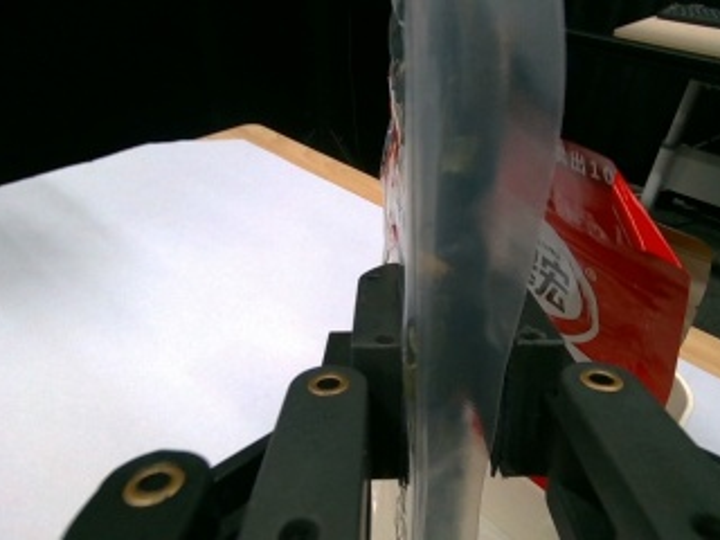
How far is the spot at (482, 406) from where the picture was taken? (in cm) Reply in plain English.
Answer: The spot at (482, 406) sits about 7.1 cm away.
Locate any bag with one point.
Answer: (475, 178)
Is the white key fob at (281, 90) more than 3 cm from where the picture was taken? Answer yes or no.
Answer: I can't see the white key fob here.
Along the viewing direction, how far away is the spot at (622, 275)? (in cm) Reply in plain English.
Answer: Maybe 15.4 cm.
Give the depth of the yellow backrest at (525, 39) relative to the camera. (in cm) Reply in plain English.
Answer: I'd need a view that shows the yellow backrest, and this one doesn't.
